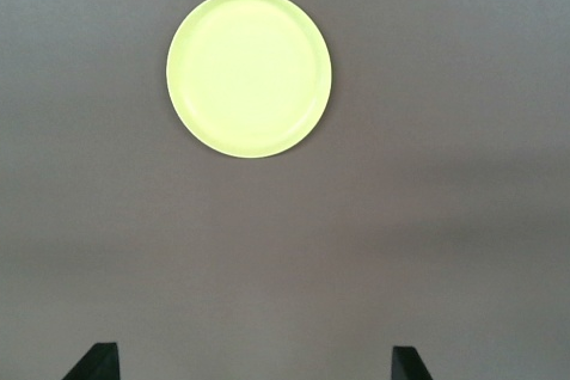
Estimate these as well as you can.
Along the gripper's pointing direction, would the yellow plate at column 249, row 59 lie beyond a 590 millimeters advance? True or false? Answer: false
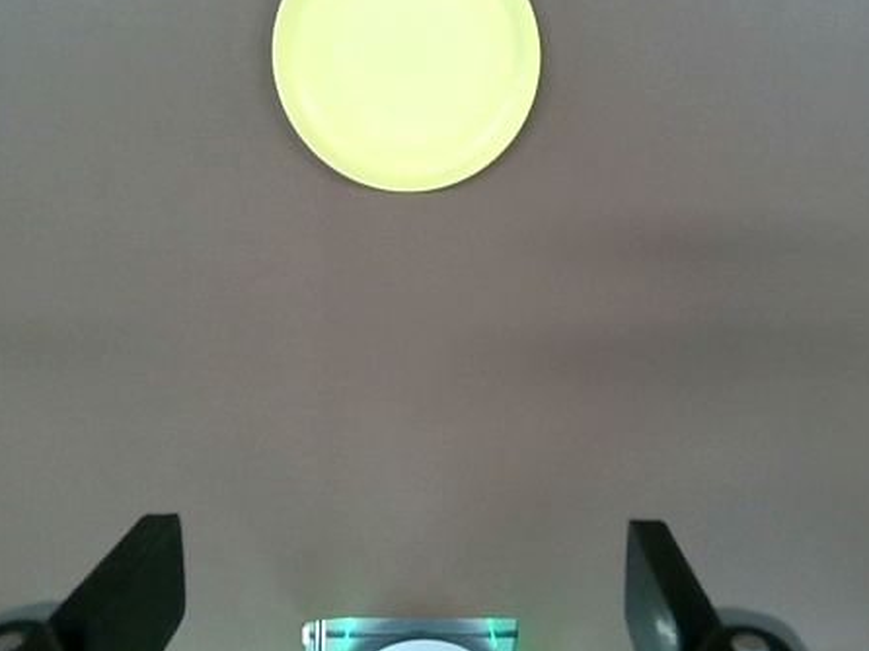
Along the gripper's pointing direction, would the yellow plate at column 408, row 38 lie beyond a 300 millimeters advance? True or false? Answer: true
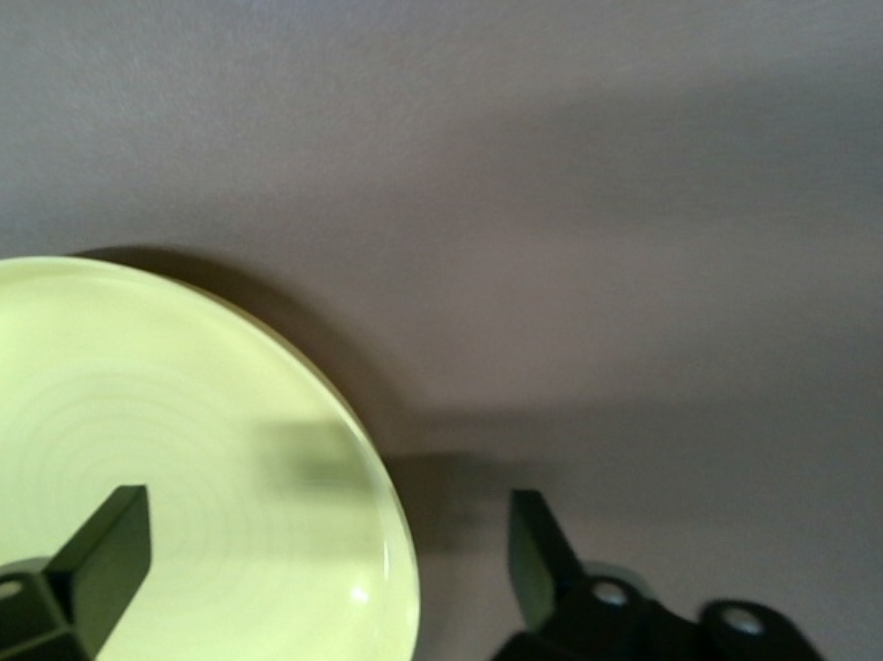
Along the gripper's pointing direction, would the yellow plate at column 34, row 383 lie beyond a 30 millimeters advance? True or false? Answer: false
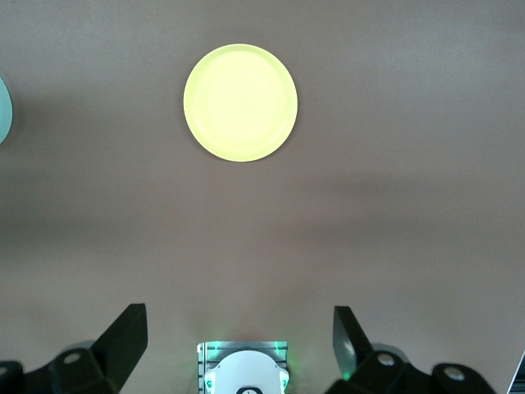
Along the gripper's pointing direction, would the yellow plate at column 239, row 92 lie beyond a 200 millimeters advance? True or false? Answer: true
